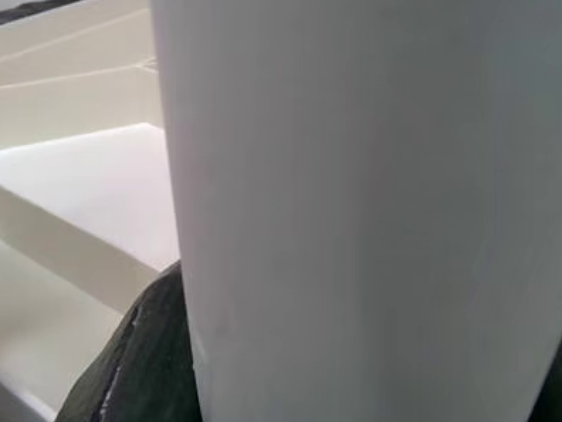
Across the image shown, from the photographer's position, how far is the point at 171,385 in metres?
0.061

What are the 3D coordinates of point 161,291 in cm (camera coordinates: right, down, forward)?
(-1.5, 1.0, 7.1)

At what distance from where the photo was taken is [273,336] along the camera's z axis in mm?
52

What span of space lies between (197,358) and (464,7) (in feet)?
0.137

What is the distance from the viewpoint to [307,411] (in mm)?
54

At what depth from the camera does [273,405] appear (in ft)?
0.181

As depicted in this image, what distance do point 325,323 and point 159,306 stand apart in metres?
0.026

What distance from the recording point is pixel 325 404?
5.3 cm

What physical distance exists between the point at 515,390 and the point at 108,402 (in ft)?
0.135

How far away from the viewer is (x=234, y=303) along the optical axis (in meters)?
0.053

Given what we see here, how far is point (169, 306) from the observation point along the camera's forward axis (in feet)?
0.226

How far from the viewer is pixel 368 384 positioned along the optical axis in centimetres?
5.2

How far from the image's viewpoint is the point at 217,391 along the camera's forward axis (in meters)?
0.059

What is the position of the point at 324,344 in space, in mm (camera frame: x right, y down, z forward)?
(4, 12, 52)

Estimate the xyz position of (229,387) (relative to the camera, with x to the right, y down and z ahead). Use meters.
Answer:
(-0.005, 0.017, 0.057)
